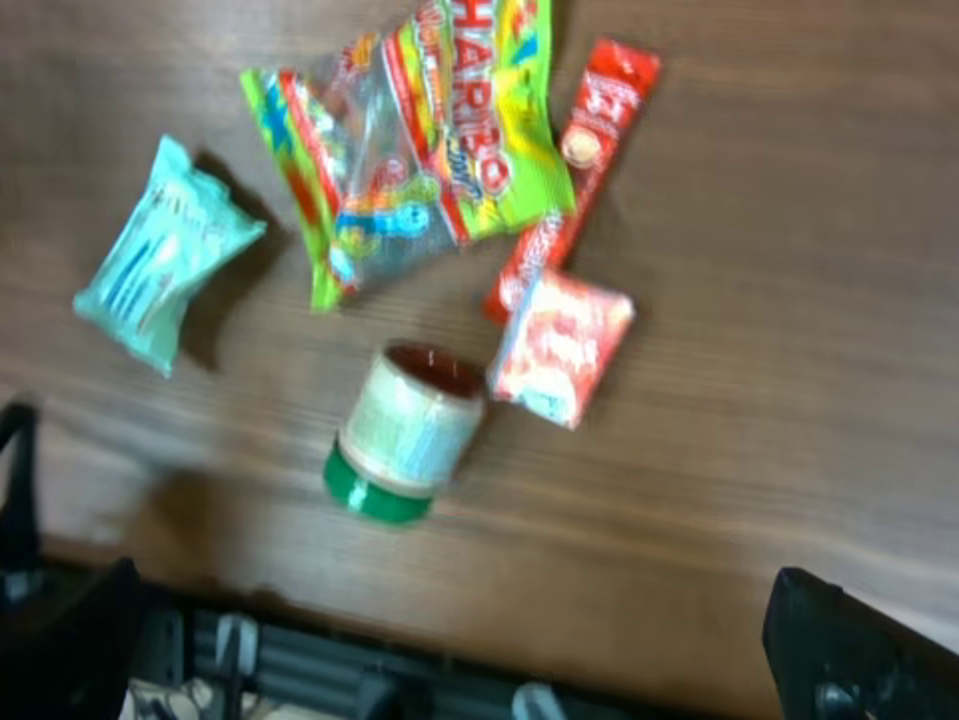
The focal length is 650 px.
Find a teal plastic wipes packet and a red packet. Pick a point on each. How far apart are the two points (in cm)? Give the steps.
Teal plastic wipes packet: at (186, 233), depth ≈ 37.1 cm
Red packet: at (572, 319), depth ≈ 33.5 cm
Difference in the image plane ≈ 22.0 cm
Depth difference = 37.1 - 33.5 = 3.6 cm
Distance = √(difference in the image plane² + depth difference²) = √(22.0² + 3.6²) = 22.3 cm
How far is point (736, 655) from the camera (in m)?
0.381
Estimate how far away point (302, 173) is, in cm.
36.9
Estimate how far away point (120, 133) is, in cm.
41.4
